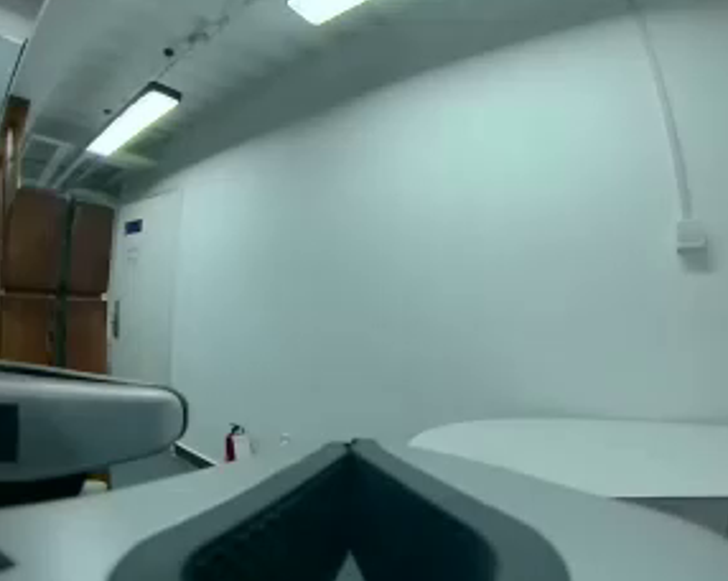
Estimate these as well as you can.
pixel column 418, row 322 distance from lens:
5.1 ft
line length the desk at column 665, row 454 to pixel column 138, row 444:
3.7 ft
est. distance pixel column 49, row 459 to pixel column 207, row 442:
8.8 ft
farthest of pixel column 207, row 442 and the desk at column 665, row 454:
pixel column 207, row 442
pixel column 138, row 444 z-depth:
0.4 ft
